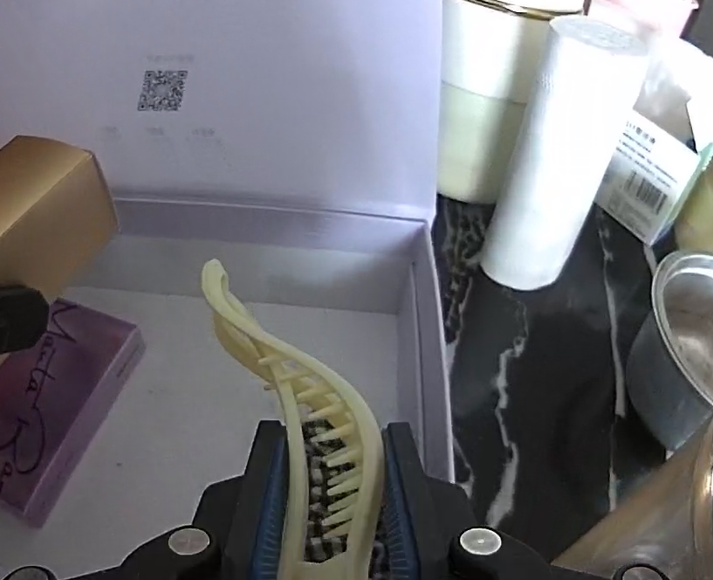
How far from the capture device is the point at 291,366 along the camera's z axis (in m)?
0.125

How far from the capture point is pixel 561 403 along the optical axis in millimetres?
222

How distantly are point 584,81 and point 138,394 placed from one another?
0.213 metres

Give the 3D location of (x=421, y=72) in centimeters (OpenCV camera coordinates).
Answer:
(2.7, -8.8, 20.4)

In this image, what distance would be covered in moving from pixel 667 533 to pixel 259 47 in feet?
0.697

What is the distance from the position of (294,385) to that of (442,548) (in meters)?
0.055

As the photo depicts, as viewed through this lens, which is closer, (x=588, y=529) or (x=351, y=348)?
(x=588, y=529)

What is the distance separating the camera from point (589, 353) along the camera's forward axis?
0.792ft

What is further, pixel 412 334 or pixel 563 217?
pixel 563 217

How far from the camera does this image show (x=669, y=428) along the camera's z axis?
193 millimetres

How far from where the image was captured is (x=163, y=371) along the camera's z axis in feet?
0.683

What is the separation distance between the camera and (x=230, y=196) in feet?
0.642

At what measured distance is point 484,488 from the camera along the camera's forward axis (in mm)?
193

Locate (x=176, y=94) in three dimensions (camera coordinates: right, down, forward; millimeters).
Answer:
(-72, -79, 198)

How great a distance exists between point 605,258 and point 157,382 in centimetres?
24.6

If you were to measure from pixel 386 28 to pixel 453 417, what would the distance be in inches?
6.40

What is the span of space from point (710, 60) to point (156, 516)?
0.356 metres

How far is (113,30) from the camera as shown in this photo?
0.200m

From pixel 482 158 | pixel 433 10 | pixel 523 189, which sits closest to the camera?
pixel 433 10

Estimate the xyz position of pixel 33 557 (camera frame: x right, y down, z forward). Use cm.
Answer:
(-11.4, 9.6, 14.9)

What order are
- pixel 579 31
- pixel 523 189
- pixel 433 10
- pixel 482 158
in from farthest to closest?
pixel 482 158, pixel 523 189, pixel 433 10, pixel 579 31

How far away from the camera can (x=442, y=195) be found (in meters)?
0.298

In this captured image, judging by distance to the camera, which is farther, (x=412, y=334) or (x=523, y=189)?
(x=523, y=189)
